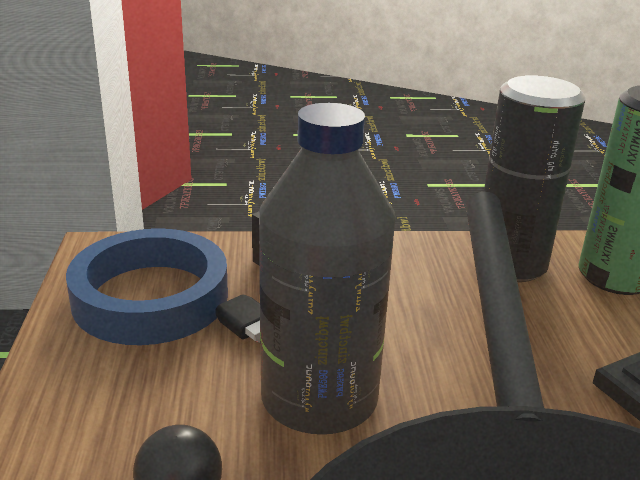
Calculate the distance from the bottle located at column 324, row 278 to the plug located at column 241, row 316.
0.131 m

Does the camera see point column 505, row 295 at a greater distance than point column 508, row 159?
no

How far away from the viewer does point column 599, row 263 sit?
0.505 m

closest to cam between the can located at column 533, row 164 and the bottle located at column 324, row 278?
the bottle

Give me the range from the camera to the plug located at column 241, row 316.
0.455 m

